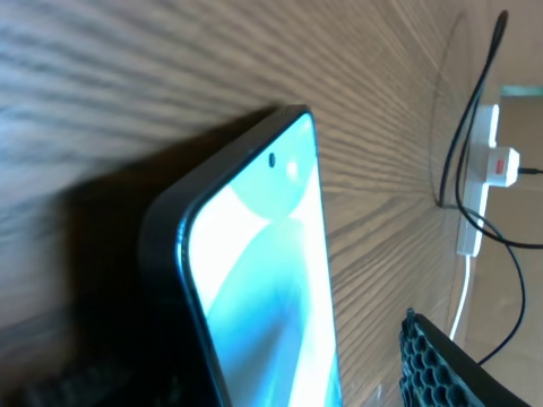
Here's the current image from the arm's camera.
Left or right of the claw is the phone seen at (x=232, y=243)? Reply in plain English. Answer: Compared with the jaws, the phone seen at (x=232, y=243) is off to the left.
